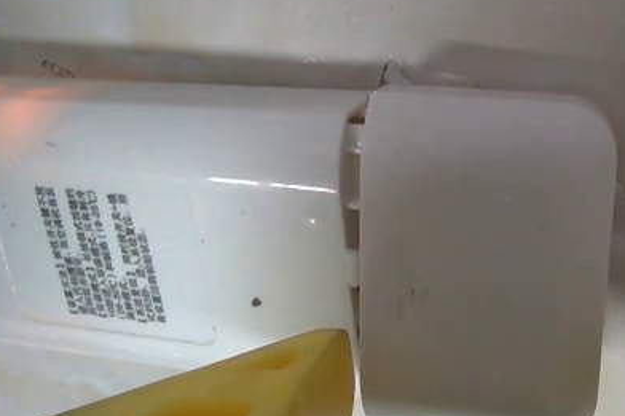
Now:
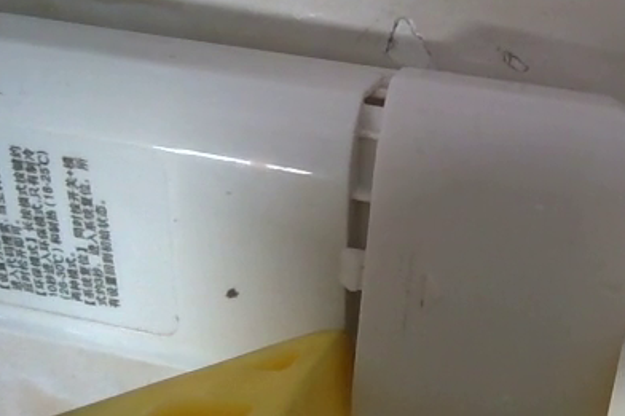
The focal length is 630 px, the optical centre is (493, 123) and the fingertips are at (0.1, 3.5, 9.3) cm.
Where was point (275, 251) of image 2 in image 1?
[287, 262]
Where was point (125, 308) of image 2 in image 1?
[171, 323]
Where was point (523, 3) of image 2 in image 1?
[496, 44]
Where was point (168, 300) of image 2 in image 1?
[205, 313]
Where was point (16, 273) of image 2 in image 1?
[81, 299]
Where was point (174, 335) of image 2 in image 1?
[213, 344]
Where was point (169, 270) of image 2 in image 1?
[203, 286]
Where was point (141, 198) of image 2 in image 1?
[173, 224]
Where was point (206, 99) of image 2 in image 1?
[219, 134]
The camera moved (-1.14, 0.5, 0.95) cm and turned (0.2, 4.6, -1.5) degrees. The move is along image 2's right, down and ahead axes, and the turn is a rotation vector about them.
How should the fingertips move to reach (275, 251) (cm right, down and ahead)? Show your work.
Same point in image 1: (287, 262)
Lens distortion: small
With the camera's turn undone = (287, 262) rotated by (-0.2, -4.6, 1.5) degrees = (225, 262)
Disparity in x = 225 − 275 = -50 px
Pixels from centre = 225 − 493 = -268 px
Depth = (focal length × move right − pixels from centre × move ahead) / disparity = (630 × (-1.14) − (-268) × 0.95) / (-50) = (-718.2 − (-254.6)) / (-50) = -463.6 / (-50) = 9.3 cm
Right of the camera = (x − centre x) × depth / focal length = (275 − 493) × 9.3 / 630 = -3.2 cm
Down from the camera = (y − centre y) × depth / focal length = (251 − 123) × 9.3 / 630 = 1.9 cm
Offset = (right, down, depth) − fingertips = (-3.2, 1.9, 9.3) − (0.1, 3.5, 9.3) = (-3.3, -1.6, 0.0) cm
Between the fingers? maybe
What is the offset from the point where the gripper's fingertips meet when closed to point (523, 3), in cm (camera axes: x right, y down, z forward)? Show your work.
Same point in image 1: (496, 44)
Lens distortion: small
With the camera's turn undone = (496, 44) rotated by (-0.2, -4.6, 1.5) degrees = (447, 45)
Disparity in x = 447 − 523 = -76 px
Pixels from centre = 447 − 493 = -46 px
Depth = (focal length × move right − pixels from centre × move ahead) / disparity = (630 × (-1.14) − (-46) × 0.95) / (-76) = (-718.2 − (-43.7)) / (-76) = -674.5 / (-76) = 8.9 cm
Right of the camera = (x − centre x) × depth / focal length = (523 − 493) × 8.9 / 630 = 0.4 cm
Down from the camera = (y − centre y) × depth / focal length = (3 − 123) × 8.9 / 630 = -1.7 cm
Offset = (right, down, depth) − fingertips = (0.4, -1.7, 8.9) − (0.1, 3.5, 9.3) = (0.3, -5.2, -0.4) cm
Between the fingers? no
